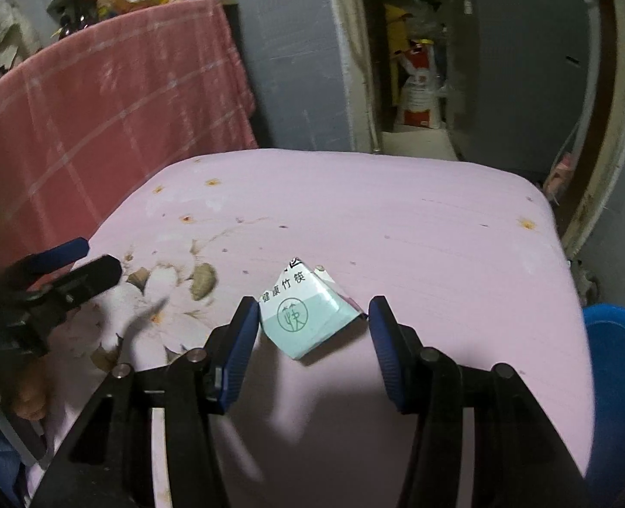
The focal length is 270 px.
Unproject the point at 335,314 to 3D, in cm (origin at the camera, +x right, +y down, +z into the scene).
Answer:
(0.9, 2.4, 10.4)

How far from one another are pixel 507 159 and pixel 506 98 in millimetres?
258

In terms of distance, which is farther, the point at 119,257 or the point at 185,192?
the point at 185,192

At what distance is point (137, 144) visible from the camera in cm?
28.8

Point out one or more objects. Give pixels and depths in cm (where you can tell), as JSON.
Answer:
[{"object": "blanket", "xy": [109, 106], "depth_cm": 22.3}, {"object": "cloth", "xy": [401, 223], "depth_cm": 16.9}, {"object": "wrapper", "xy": [304, 315], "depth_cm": 10.9}, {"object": "blue bin", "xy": [621, 378]}]

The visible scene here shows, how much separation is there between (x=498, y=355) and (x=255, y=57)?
650 millimetres

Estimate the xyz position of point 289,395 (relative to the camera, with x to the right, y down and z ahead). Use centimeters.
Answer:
(-1.0, 6.5, 10.8)

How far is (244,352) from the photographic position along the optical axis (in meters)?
0.093

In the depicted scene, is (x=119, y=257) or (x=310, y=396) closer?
(x=310, y=396)

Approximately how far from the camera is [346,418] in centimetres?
9.8

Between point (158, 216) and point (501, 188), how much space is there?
305 millimetres

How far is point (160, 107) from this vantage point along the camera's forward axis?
0.301 m

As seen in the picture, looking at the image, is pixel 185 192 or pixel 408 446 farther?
pixel 185 192

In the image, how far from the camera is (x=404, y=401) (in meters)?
0.064

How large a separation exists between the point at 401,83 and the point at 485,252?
141.5 centimetres

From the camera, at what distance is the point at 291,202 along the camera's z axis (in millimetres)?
210

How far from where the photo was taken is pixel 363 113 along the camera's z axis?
1.748ft

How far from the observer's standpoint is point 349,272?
0.153 metres
